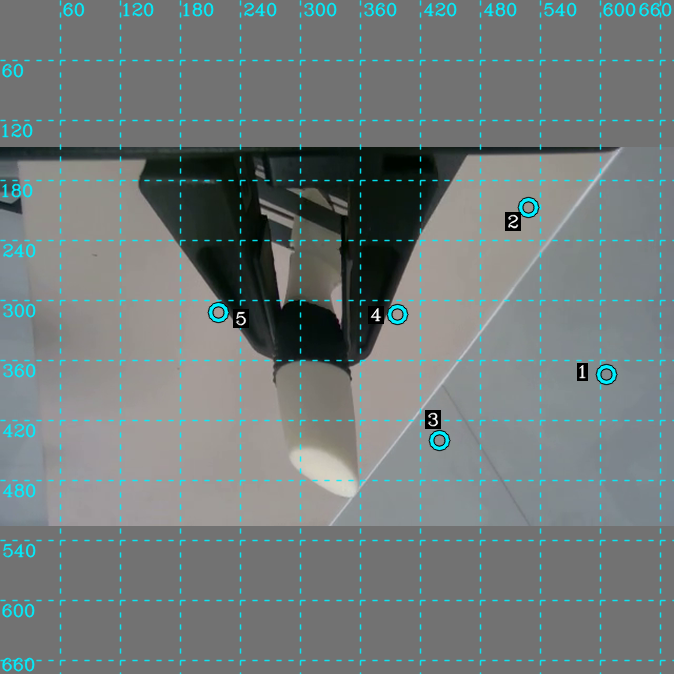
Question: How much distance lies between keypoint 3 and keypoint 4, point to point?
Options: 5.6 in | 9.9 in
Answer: 9.9 in

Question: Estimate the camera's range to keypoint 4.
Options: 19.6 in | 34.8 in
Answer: 19.6 in

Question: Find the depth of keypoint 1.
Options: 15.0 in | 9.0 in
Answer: 15.0 in

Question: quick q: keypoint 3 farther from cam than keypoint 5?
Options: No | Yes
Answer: Yes

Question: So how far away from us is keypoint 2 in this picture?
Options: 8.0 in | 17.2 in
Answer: 17.2 in

